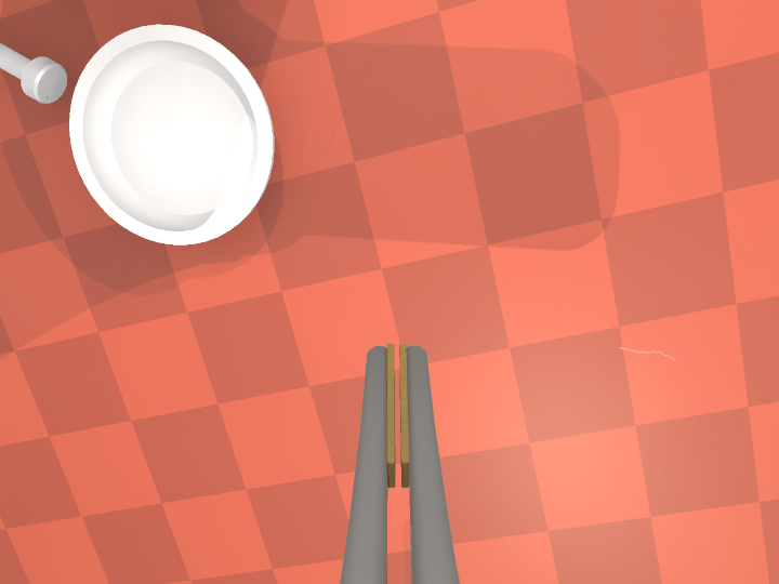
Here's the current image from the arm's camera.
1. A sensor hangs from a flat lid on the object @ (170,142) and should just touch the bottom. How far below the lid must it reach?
0.006 meters
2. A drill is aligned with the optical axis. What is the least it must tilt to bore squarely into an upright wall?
75 deg
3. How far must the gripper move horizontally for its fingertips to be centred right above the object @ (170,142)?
0.077 meters
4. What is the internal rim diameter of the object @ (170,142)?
0.048 meters
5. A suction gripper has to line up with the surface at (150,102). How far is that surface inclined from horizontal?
0 deg
